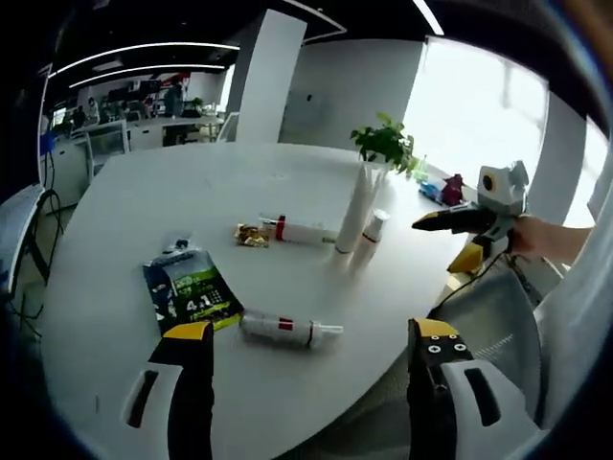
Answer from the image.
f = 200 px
the dark green snack pouch located at (x=192, y=292) depth estimate (inches) = 9.2
nearer of the spot at (x=306, y=71) and the potted plant located at (x=386, y=144) = potted plant located at (x=386, y=144)
the spot at (x=261, y=65) z-depth (inches) = 80.9
the spot at (x=373, y=196) z-depth (inches) = 11.9
